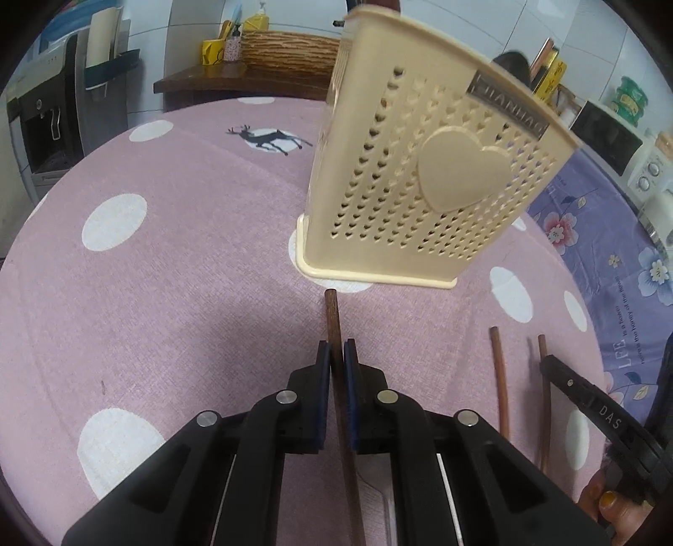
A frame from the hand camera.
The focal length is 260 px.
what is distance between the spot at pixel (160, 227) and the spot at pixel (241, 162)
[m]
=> 0.11 metres
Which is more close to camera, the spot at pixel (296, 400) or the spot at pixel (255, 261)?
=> The spot at pixel (296, 400)
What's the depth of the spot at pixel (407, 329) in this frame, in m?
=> 0.16 metres
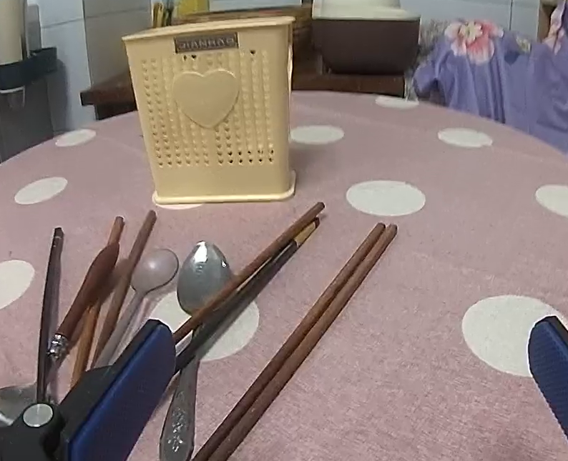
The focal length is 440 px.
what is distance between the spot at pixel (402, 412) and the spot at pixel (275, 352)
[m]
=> 0.08 metres
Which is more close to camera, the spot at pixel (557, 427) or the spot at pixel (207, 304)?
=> The spot at pixel (557, 427)
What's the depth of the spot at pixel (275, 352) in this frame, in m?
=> 0.23 metres
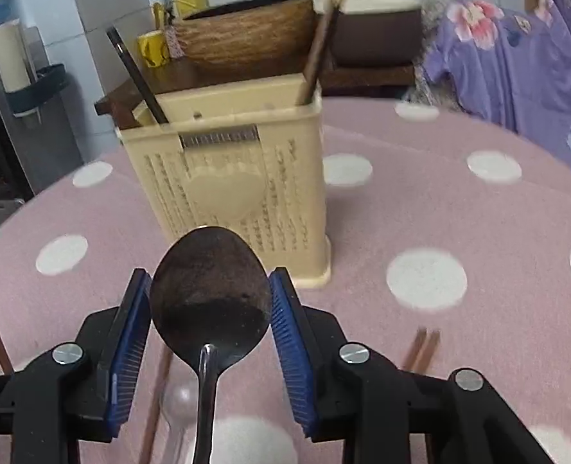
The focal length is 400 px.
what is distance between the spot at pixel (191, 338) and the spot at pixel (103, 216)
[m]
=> 0.40 metres
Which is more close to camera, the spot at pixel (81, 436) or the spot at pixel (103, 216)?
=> The spot at pixel (81, 436)
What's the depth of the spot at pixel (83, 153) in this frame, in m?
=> 1.08 metres
